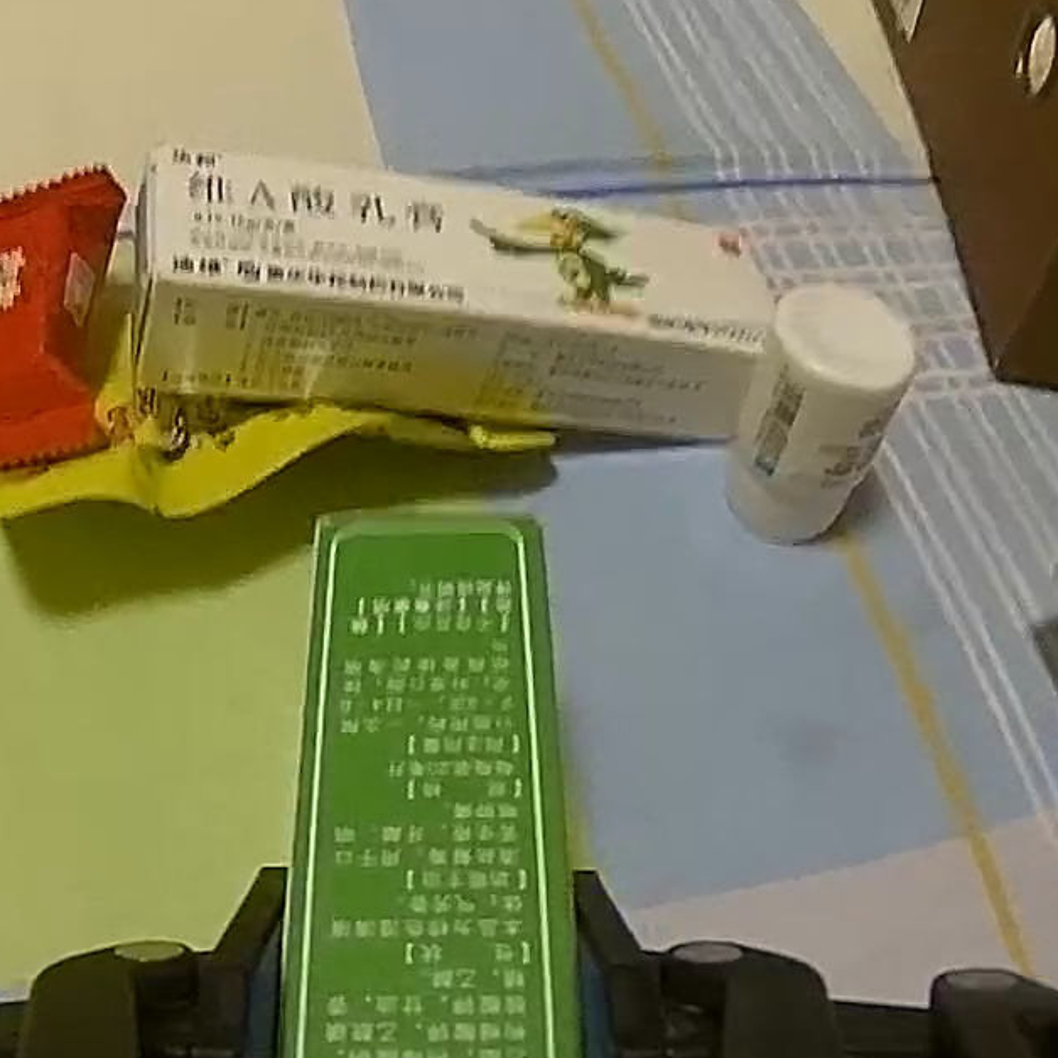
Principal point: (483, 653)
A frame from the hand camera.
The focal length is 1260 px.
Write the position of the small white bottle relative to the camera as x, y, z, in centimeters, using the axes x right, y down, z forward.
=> (6.5, -3.2, 21.3)
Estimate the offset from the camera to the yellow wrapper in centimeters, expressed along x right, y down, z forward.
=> (-4.2, -2.3, 21.9)
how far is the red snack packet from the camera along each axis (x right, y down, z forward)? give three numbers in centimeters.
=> (-8.1, -5.2, 22.9)
